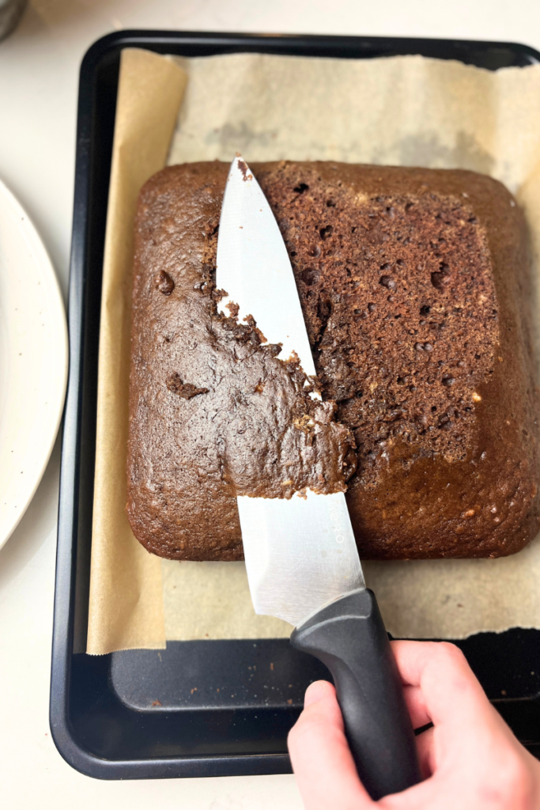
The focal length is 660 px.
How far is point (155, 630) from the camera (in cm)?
36.4
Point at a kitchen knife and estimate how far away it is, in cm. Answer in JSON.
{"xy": [313, 525], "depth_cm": 31.2}
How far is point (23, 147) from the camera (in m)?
0.415
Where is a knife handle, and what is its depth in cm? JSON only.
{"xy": [365, 690], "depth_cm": 27.9}
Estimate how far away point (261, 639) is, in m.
0.371
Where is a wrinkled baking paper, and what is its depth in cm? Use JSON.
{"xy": [111, 528], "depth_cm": 35.8}
